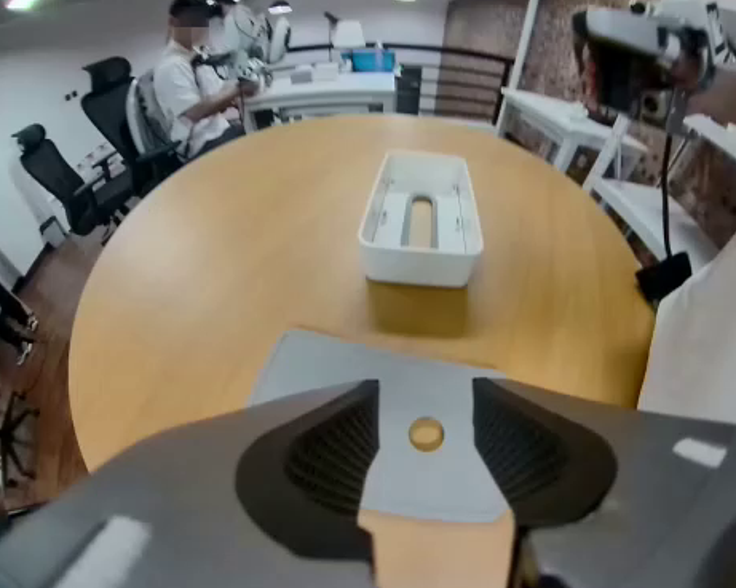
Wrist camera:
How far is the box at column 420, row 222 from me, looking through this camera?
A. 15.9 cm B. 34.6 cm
B
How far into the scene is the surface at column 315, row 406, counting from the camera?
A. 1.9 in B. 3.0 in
B
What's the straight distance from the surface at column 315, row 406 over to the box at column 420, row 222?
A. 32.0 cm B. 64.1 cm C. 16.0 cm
A
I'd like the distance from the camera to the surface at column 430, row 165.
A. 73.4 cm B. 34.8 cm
B
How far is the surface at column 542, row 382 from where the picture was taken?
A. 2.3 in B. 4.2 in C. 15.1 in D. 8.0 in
D
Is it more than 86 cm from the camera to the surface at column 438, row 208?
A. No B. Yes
A
